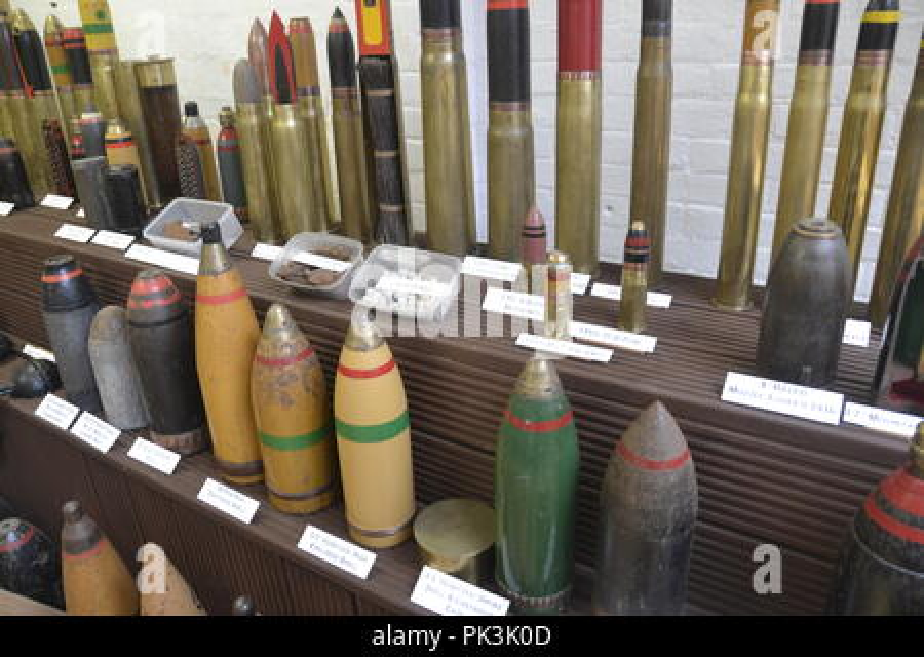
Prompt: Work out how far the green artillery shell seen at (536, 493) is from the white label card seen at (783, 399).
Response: 34 centimetres

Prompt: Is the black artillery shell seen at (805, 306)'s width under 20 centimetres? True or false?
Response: true

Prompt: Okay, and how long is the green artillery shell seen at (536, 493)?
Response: 34 centimetres

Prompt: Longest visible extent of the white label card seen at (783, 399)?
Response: 15 centimetres

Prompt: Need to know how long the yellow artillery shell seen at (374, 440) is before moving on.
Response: 34 centimetres

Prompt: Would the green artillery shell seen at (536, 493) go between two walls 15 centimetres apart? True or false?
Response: true

